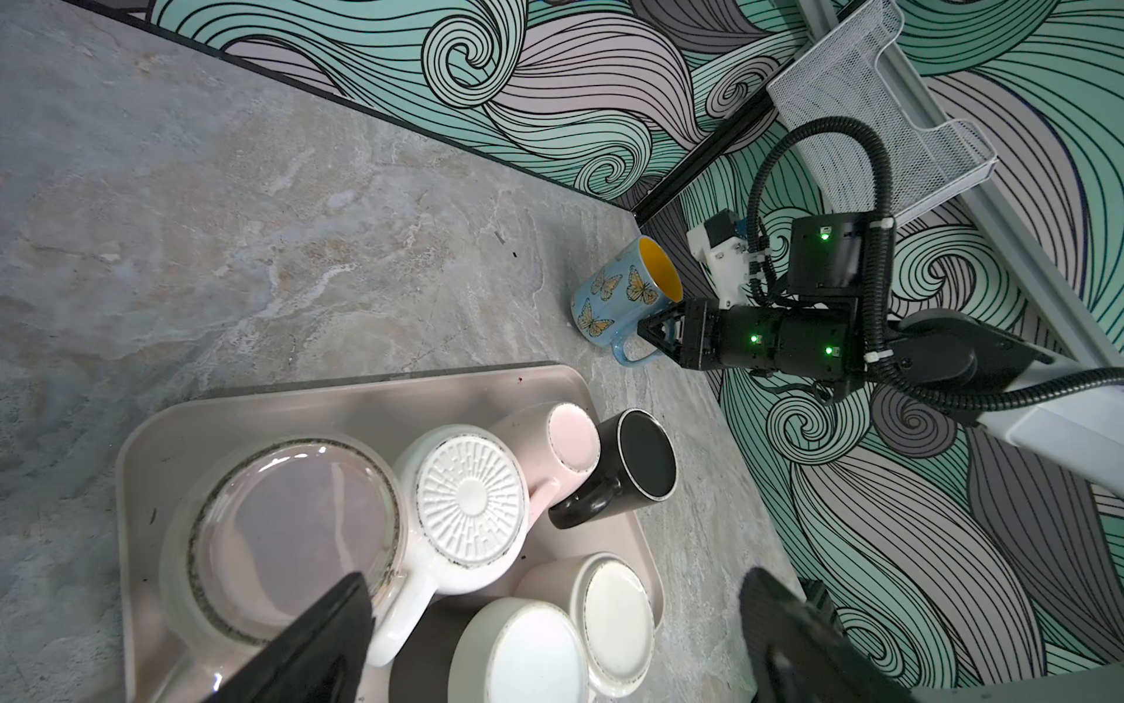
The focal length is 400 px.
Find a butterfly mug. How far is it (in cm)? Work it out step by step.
Pixel: (627, 292)
Edges: (591, 342), (676, 271)
Size in pixels = sqrt((676 - 591)**2 + (342 - 271)**2) = 111 px
True size ~ 13.6 cm
Distance = focal length * true size / size in pixels = 400 * 13.6 / 111 = 49.0 cm
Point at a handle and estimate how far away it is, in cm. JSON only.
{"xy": [629, 362], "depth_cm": 55.9}
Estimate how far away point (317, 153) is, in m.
0.38
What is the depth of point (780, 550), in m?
0.63
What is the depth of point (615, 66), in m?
0.56
